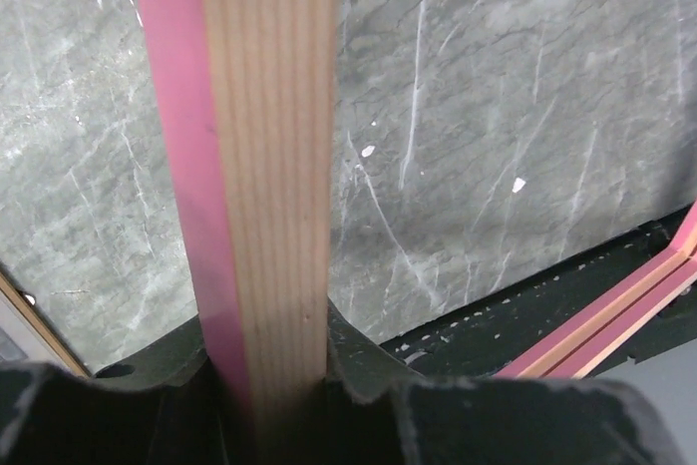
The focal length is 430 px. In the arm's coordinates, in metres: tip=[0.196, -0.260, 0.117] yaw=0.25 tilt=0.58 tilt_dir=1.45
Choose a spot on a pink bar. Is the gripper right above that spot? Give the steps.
Pink bar: pixel (180, 120)
Where the gripper would land: (243, 209)
Gap right in the image ≈ -0.027 m
Gap up in the image ≈ 0.064 m
Image right, in the arm's axes = (cos(yaw), sin(yaw)) = (cos(0.25), sin(0.25)) = (0.969, 0.247)
Image up, in the arm's axes = (-sin(yaw), cos(yaw)) = (-0.247, 0.969)
Move = gap right × image right + gap up × image up = -0.027 × (0.969, 0.247) + 0.064 × (-0.247, 0.969) = (-0.042, 0.055) m
Target = tip + move = (0.196, -0.260) + (-0.042, 0.055) = (0.154, -0.205) m
Distance to move = √((-0.042)² + 0.055²) = 0.069 m
Lined up (within 0.02 m)? 0.069 ≥ 0.02, so no
